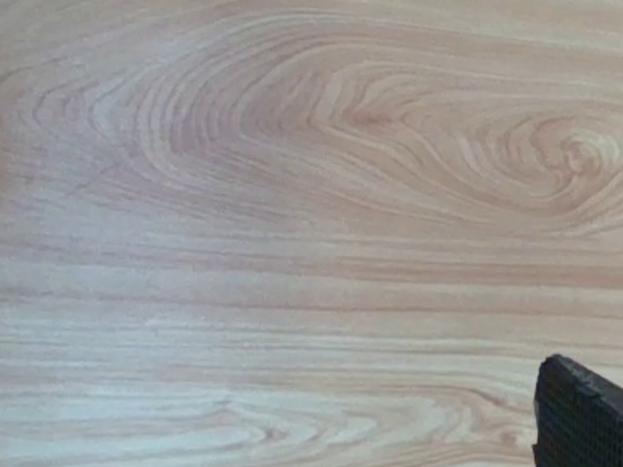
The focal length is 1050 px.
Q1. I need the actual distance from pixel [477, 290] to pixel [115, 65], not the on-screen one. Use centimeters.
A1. Close to 13.4 centimeters.

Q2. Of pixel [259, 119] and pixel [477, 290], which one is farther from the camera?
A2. Pixel [477, 290] sits farther back.

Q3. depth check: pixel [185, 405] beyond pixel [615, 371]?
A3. No.

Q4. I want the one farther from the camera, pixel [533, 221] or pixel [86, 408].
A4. Pixel [533, 221] is further away.

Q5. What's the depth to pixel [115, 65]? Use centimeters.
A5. About 25.8 centimeters from the camera.

